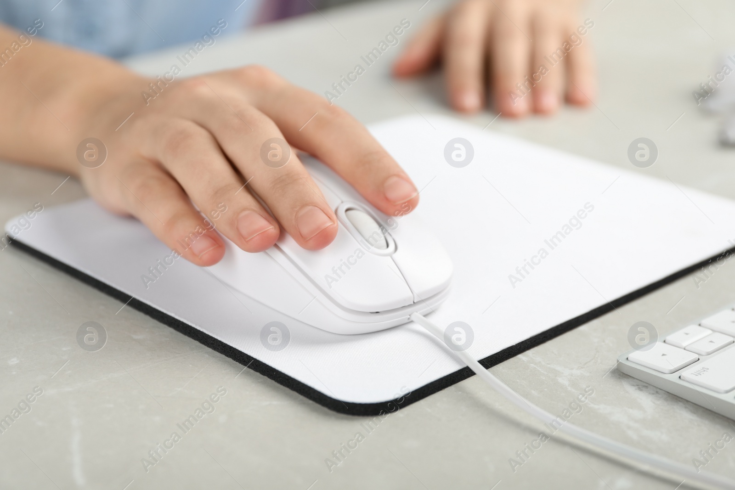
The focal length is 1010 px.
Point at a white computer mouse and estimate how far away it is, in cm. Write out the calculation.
Location: (346, 267)
Edges: (212, 272), (450, 263)
Apparent size = √((450 - 212)² + (272 - 263)²) = 238 px
Physical size ≈ 8.0 cm
Depth = focal length × physical size / apparent size = 1010 × 8.0 / 238 = 33.9 cm
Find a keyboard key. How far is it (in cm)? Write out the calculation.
Location: (664, 357)
Edges: (628, 356), (698, 359)
Apparent size = √((698 - 628)² + (359 - 356)²) = 70 px
Physical size ≈ 2.2 cm
Depth = focal length × physical size / apparent size = 1010 × 2.2 / 70 = 31.7 cm
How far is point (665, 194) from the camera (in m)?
0.425
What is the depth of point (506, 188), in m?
0.426
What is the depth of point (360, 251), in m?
0.335
